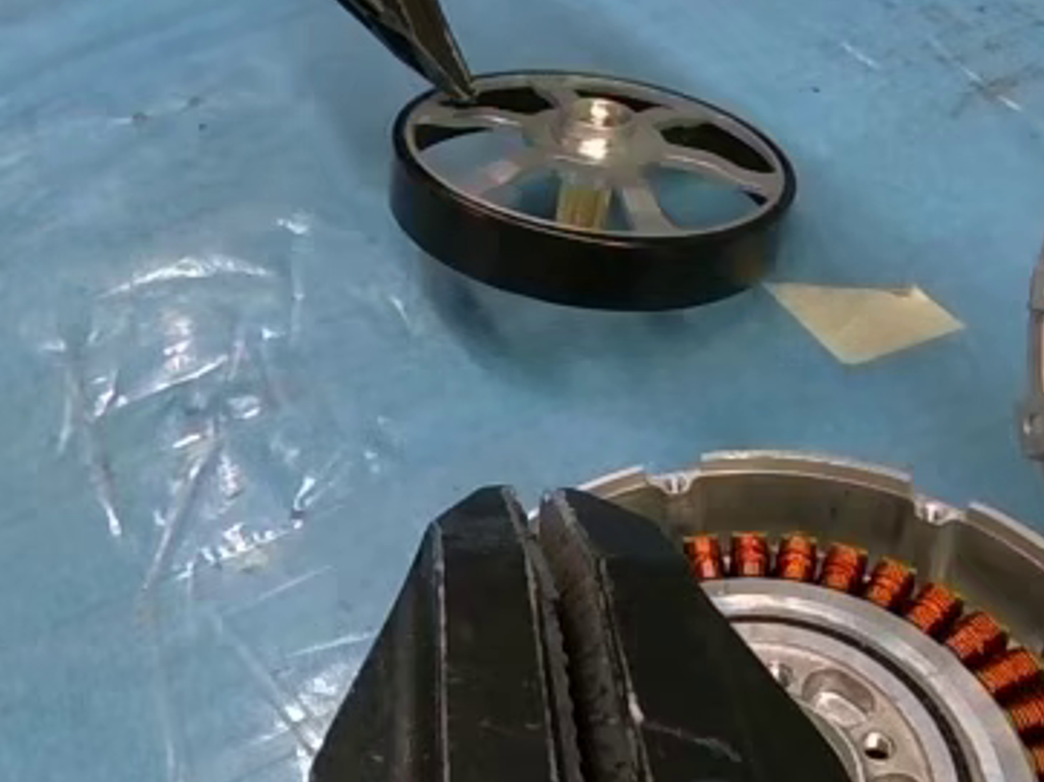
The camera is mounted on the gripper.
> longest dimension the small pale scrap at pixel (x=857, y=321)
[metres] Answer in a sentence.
I'd guess 0.029m.
